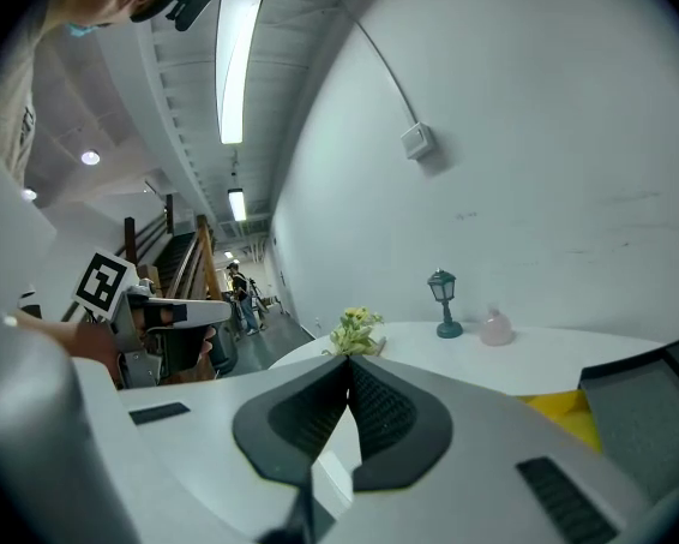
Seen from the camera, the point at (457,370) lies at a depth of 31 cm.
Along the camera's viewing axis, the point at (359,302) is 107 cm out.
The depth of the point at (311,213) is 144 cm.
